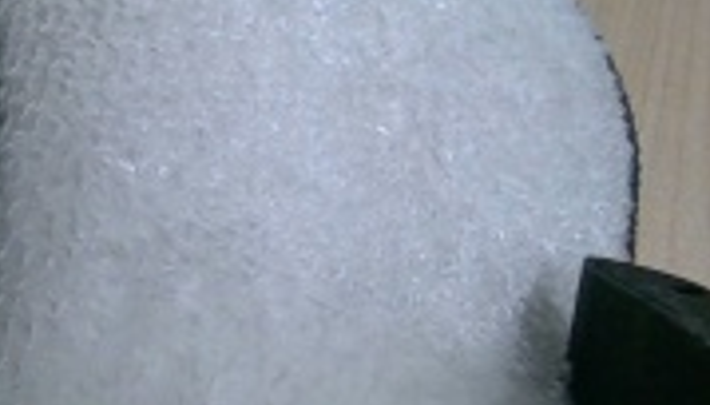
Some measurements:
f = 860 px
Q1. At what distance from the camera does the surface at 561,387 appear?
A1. 0.096 m.

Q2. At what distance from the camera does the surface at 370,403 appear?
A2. 0.082 m.

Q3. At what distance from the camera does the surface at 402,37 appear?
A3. 0.103 m.

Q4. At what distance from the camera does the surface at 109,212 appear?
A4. 0.077 m.

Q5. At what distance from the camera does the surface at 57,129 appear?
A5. 0.079 m.

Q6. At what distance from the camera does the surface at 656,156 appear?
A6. 0.148 m.

